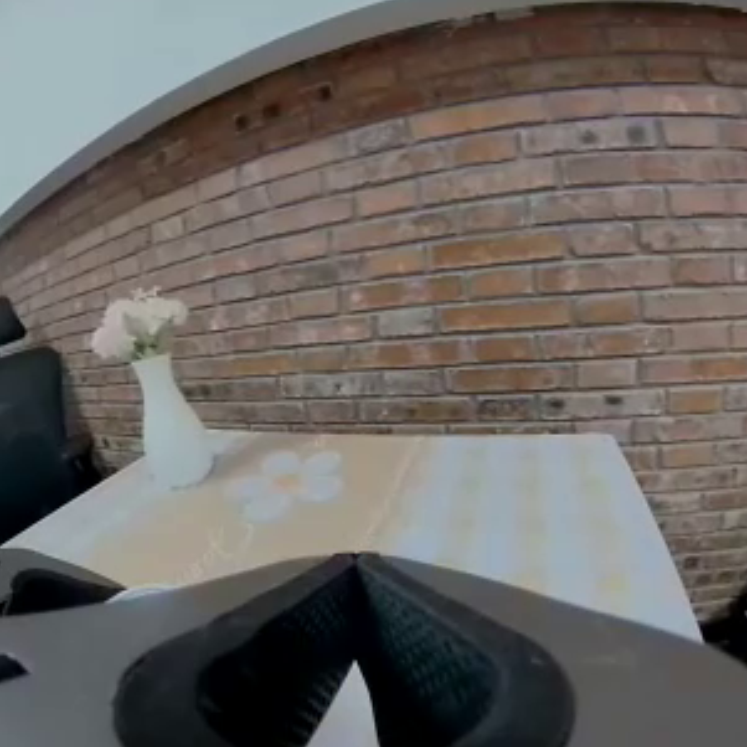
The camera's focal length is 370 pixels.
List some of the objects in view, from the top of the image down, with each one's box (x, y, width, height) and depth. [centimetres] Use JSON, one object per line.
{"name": "white flower", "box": [89, 290, 100, 70], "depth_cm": 46.5}
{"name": "white vase", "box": [132, 355, 81, 134], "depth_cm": 52.4}
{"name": "white flower", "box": [226, 449, 116, 75], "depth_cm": 52.5}

